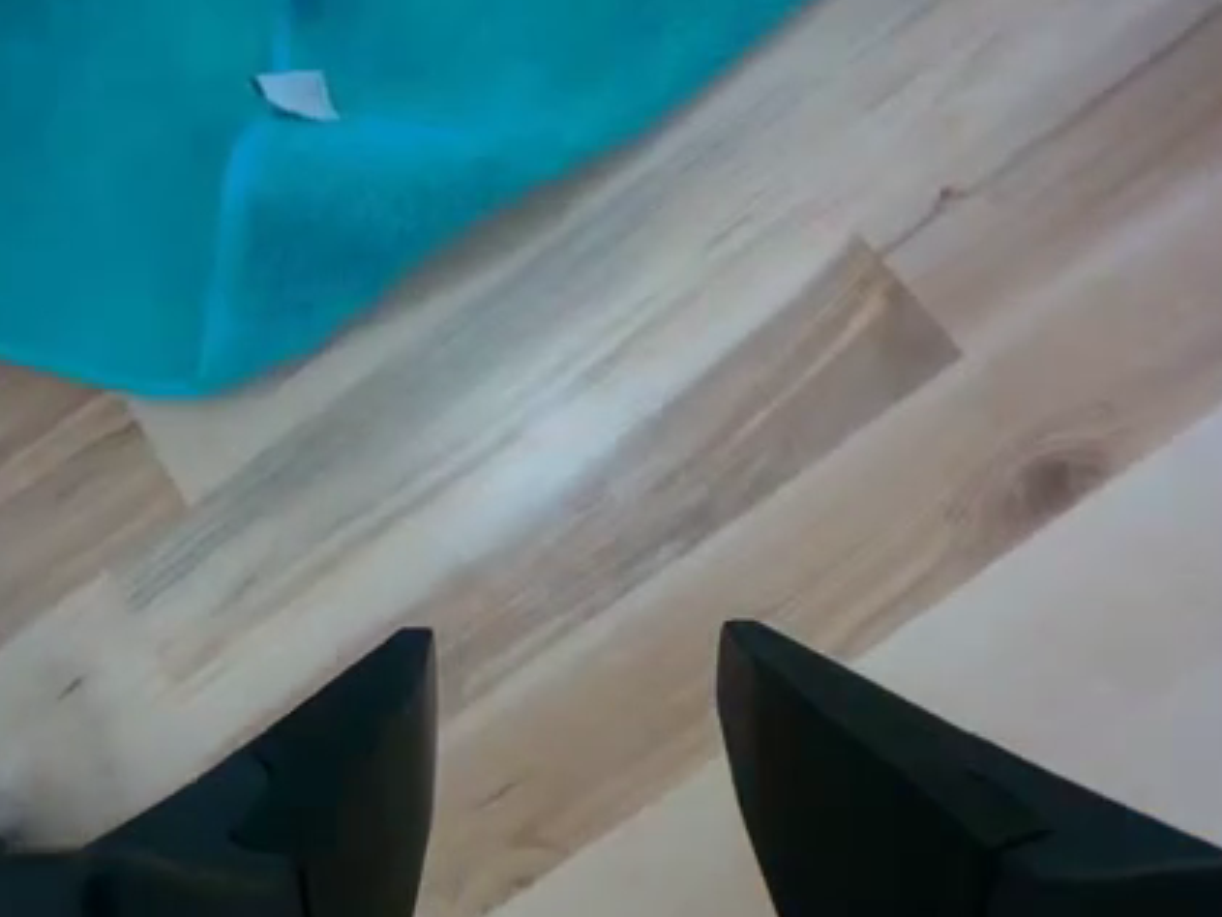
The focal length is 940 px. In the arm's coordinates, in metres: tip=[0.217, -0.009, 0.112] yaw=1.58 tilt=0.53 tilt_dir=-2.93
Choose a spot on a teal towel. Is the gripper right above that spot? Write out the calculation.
Teal towel: pixel (274, 146)
Where the gripper would land: (589, 665)
Error right in the image ≈ -0.073 m
Error up in the image ≈ 0.126 m
Image right, in the arm's axes = (cos(yaw), sin(yaw)) = (cos(1.58), sin(1.58)) = (-0.009, 1.000)
Image up, in the arm's axes = (-sin(yaw), cos(yaw)) = (-1.000, -0.009)
Move = error right · image right + error up · image up = -0.073 · (-0.009, 1.000) + 0.126 · (-1.000, -0.009) = (-0.125, -0.074) m
Target = tip + move = (0.217, -0.009) + (-0.125, -0.074) = (0.092, -0.083) m
Distance to move = √((-0.125)² + (-0.074)²) = 0.145 m
Lined up (within 0.02 m)? 0.145 ≥ 0.02, so no
